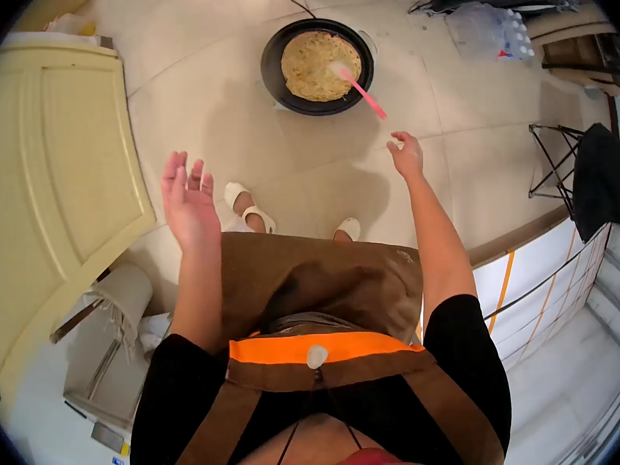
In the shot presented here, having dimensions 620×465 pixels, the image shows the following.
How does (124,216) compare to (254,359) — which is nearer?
(254,359)

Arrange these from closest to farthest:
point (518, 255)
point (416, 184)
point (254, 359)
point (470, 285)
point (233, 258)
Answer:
point (254, 359)
point (470, 285)
point (416, 184)
point (233, 258)
point (518, 255)

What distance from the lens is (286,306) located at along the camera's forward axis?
1.573ft

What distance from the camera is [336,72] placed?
0.643 metres

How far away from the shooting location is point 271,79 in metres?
0.624

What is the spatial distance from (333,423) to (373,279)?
35.8 cm

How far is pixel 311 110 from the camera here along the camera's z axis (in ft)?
2.253

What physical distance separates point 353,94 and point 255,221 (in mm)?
547

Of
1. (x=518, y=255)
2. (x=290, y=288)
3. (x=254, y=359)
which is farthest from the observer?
(x=518, y=255)

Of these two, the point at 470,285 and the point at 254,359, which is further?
the point at 470,285

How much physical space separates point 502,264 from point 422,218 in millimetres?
920

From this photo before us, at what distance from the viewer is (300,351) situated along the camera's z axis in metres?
0.253

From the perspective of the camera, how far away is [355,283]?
50.3cm

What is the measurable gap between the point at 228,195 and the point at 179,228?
1.978 ft

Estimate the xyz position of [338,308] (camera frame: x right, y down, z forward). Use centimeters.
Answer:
(6.2, 16.3, 49.1)

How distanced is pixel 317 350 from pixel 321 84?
0.731m

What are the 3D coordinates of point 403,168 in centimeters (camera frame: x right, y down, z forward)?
(18.8, -13.0, 44.3)

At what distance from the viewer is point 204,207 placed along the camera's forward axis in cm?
29.5

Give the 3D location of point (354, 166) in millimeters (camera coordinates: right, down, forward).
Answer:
(167, -248, 862)

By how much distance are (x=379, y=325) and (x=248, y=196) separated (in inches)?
24.15

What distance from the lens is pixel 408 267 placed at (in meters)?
0.506

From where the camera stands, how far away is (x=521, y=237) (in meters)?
0.725

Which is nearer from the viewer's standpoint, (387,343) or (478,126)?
(387,343)
